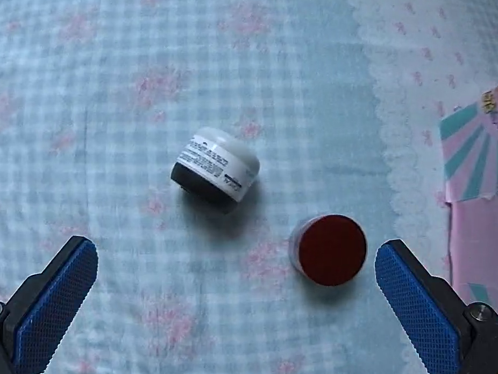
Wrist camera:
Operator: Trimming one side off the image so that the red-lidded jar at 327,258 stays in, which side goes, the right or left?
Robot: left
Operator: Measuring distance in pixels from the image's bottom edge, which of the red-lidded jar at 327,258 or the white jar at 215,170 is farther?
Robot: the white jar
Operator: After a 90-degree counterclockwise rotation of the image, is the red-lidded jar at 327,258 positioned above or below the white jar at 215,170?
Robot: above
